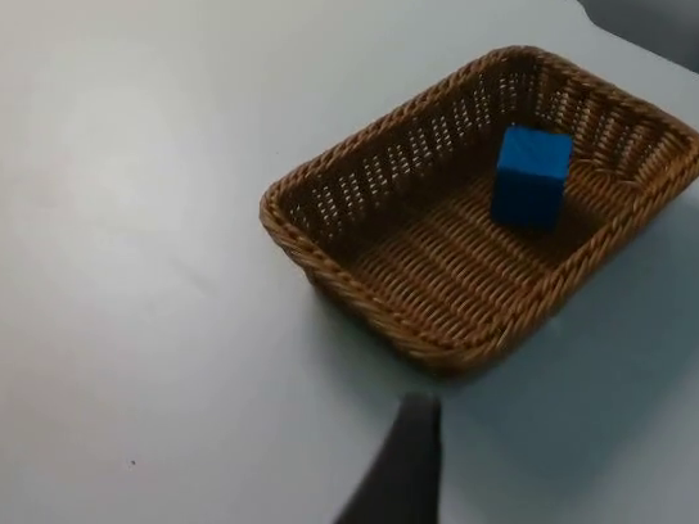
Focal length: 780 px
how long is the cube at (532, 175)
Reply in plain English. The length of the cube at (532, 175) is about 7.0 cm.
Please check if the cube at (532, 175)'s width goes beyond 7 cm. No
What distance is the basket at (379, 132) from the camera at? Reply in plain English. From the lens, the basket at (379, 132) is about 56.5 cm away.
